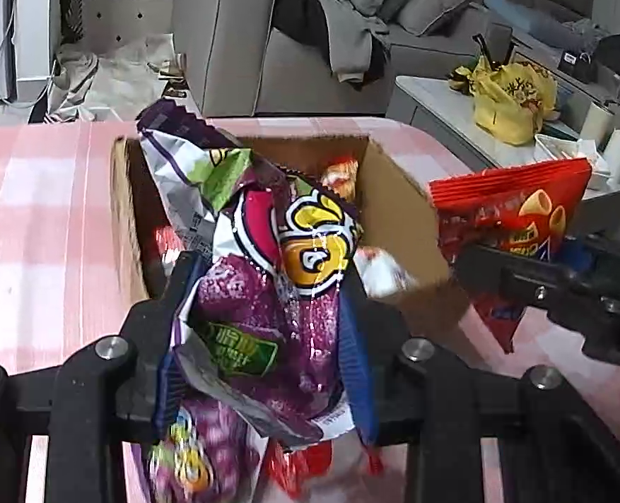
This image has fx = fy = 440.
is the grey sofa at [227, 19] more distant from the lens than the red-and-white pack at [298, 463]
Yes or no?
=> yes
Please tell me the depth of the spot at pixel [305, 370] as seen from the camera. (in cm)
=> 12.8 cm
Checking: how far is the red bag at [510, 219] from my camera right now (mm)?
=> 201 mm
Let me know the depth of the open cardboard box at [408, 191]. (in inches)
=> 15.6 in
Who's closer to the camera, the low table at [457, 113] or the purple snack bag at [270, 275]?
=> the purple snack bag
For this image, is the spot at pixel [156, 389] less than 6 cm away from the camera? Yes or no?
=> no
